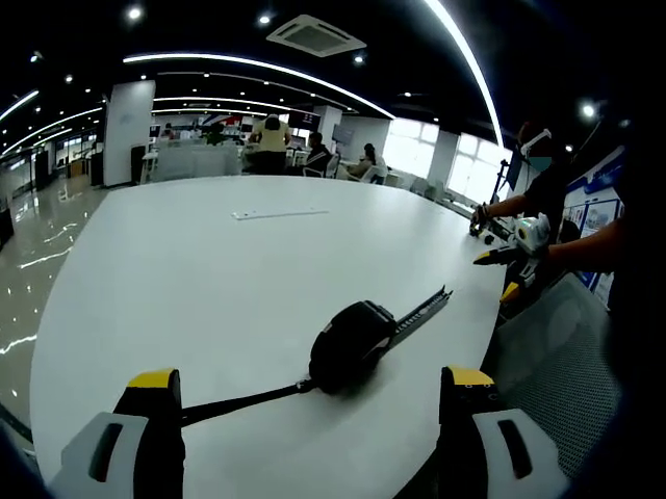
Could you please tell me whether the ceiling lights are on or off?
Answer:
The ceiling lights are on.
depth check: the point at (433, 162) beyond the point at (323, 394)? Write 1 for yes and 0 for no.
Answer:
1
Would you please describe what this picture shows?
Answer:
A wide-angle view of an office shows a black tape measure with a strap lying on a white table between yellow-tipped gripper fingers, with people in the background and someone at the right holding a similar gripper.
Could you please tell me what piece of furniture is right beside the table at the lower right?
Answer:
A grey mesh chair
